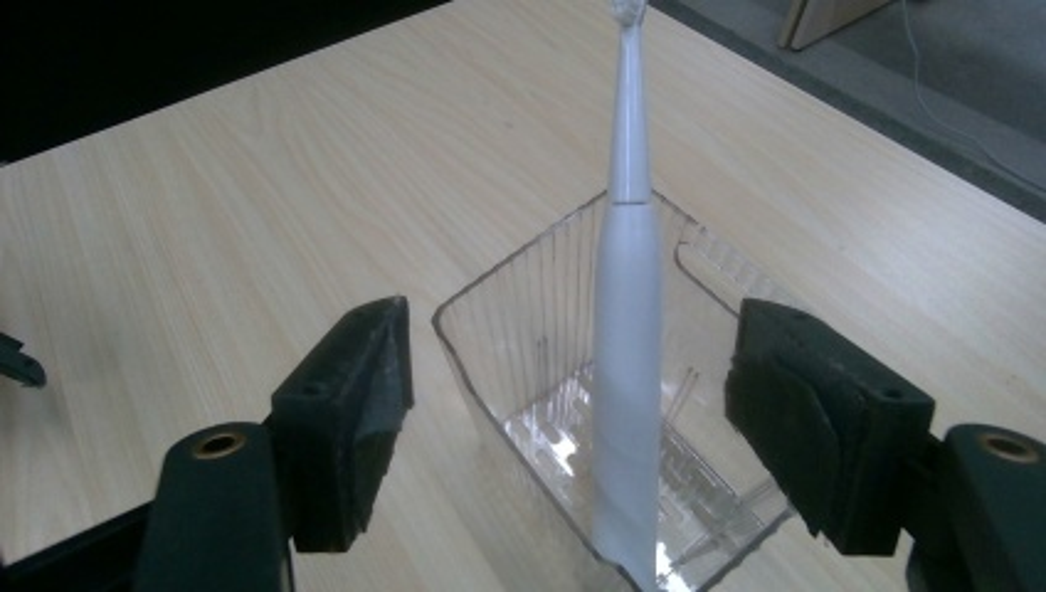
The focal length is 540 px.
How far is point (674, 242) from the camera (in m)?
0.19
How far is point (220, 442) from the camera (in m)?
0.07
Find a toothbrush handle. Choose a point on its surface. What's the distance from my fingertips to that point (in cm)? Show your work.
Where the fingertips would meet: pixel (564, 327), depth ~ 11.2 cm
Toothbrush handle: pixel (630, 371), depth ~ 17.7 cm
Ahead = object depth - fingertip depth = 17.7 - 11.2 = 6.5 cm
Right of the fingertips ~ 2.7 cm
Down from the fingertips ~ 1.8 cm
Distance = sqrt(ahead**2 + right**2 + down**2) = sqrt(6.5**2 + 2.7**2 + 1.8**2) = 7.3 cm
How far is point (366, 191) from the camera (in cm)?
36.2
